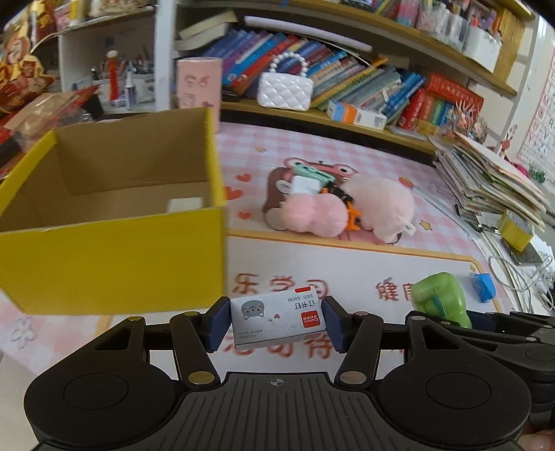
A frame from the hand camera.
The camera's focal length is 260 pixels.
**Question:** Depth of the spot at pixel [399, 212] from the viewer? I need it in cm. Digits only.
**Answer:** 30.1

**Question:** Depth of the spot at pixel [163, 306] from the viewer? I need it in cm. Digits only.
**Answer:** 21.4

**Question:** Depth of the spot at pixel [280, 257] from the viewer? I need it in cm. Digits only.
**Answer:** 29.4

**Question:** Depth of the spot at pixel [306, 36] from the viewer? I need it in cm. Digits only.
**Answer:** 48.7

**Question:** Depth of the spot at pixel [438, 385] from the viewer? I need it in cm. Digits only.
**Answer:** 5.0

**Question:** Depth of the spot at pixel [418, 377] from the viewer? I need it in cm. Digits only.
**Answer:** 5.5

